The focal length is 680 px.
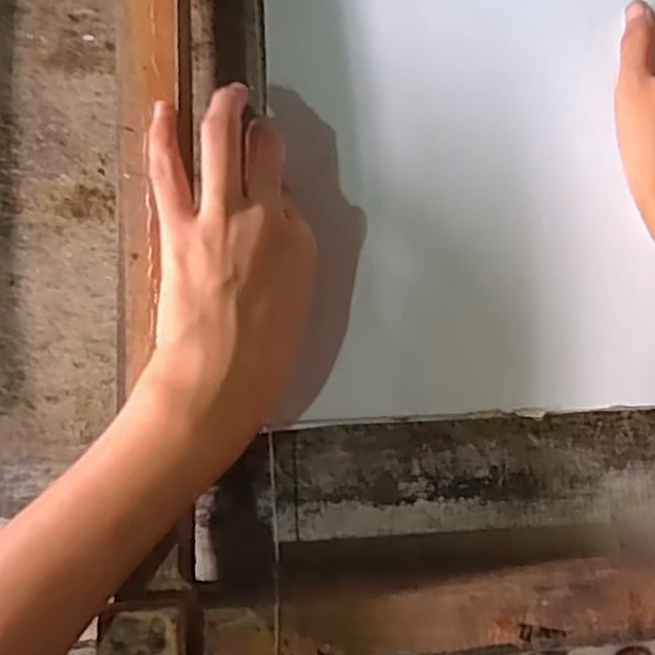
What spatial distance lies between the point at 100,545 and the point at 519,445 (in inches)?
8.15

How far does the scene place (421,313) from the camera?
0.343m

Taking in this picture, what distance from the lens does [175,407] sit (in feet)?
0.867

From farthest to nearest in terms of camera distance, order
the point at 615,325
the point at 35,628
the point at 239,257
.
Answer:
the point at 615,325 > the point at 239,257 > the point at 35,628

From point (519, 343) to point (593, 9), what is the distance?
0.602 ft

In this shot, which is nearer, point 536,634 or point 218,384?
point 218,384

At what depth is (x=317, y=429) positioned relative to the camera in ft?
1.138

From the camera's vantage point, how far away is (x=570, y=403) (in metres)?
0.336

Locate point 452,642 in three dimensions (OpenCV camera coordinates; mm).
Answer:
(54, 136, 295)

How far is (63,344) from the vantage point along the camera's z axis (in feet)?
1.154

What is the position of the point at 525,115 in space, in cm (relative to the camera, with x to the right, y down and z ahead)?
(10.3, -11.1, 34.1)

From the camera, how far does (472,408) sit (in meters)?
0.339

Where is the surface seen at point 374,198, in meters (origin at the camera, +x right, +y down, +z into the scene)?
(0.024, -0.066, 0.345)

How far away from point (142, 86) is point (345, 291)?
0.134 metres

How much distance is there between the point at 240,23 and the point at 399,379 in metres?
0.207

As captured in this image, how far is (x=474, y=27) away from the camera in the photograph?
0.346 metres

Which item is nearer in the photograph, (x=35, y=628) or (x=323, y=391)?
(x=35, y=628)

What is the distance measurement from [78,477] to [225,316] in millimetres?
79

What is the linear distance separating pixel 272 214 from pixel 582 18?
0.672 feet

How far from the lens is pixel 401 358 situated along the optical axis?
0.341 metres

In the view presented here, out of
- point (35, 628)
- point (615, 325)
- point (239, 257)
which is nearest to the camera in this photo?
point (35, 628)

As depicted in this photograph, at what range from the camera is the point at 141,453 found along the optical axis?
0.847 feet
